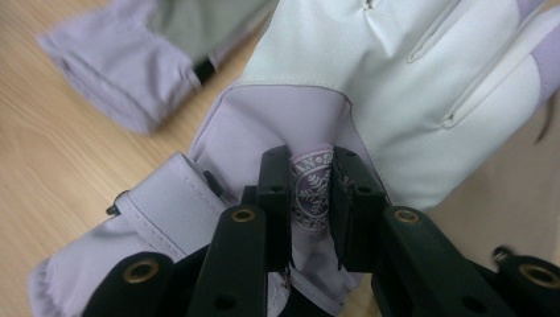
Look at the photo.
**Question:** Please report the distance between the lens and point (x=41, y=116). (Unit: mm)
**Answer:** That's 227 mm.

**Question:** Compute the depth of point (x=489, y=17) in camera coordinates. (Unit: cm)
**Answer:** Somewhere near 11.6 cm.

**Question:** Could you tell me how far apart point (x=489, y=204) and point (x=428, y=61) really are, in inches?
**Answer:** Just about 5.0 in.

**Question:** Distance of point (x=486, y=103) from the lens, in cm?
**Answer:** I'd say 12.0 cm.

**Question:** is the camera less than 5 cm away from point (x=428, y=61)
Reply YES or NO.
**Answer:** NO

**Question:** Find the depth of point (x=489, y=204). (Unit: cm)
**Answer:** 19.2 cm from the camera.

